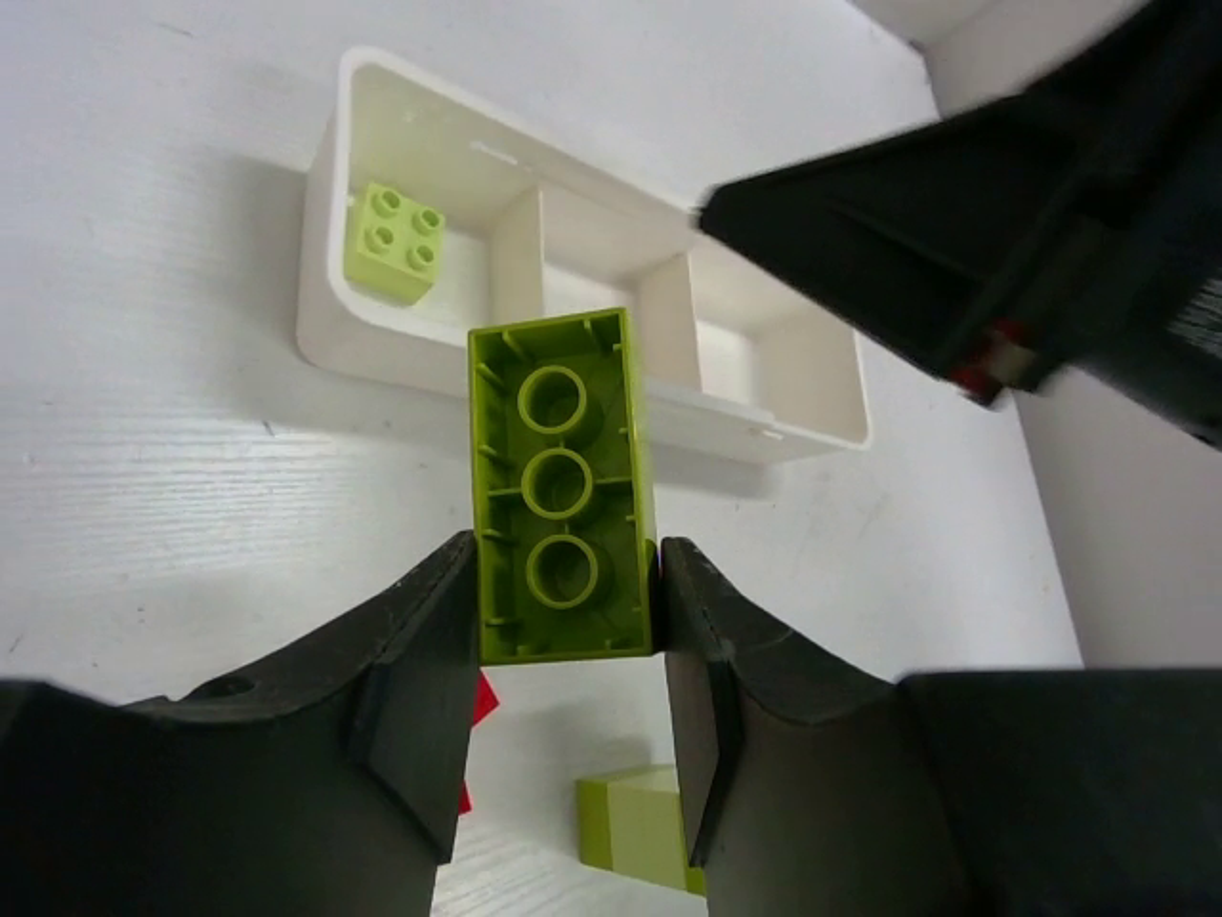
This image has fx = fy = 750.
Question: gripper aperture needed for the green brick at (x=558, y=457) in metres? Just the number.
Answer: 0.033

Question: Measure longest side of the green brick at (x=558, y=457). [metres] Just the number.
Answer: 0.064

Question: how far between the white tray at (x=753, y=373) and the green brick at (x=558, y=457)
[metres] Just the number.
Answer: 0.312

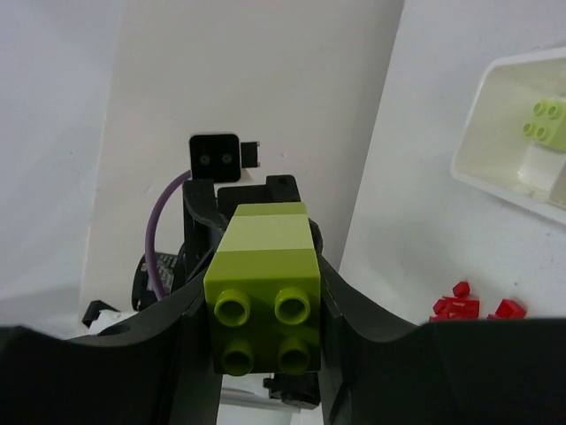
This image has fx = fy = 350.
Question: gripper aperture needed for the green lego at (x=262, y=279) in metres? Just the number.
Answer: 0.031

